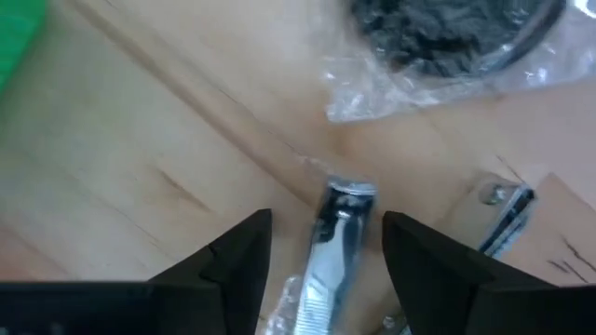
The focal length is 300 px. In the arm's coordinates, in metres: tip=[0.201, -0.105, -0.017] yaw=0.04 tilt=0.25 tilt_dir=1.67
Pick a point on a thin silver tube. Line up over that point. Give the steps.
Thin silver tube: pixel (340, 232)
Going straight down, the gripper lands at: (326, 220)
Error right in the image: about 0.004 m
Error up in the image: about -0.002 m
Image right, in the arm's axes = (cos(yaw), sin(yaw)) = (cos(0.04), sin(0.04)) = (0.999, 0.040)
Image up, in the arm's axes = (-sin(yaw), cos(yaw)) = (-0.040, 0.999)
Move = error right * image right + error up * image up = 0.004 * (0.999, 0.040) + (-0.002) * (-0.040, 0.999) = (0.004, -0.002) m
New position = tip + move = (0.201, -0.105) + (0.004, -0.002) = (0.205, -0.107) m
Distance to move = sqrt(0.004^2 + (-0.002)^2) = 0.004 m
Lined up already (within 0.02 m)? 0.004 < 0.02, so yes
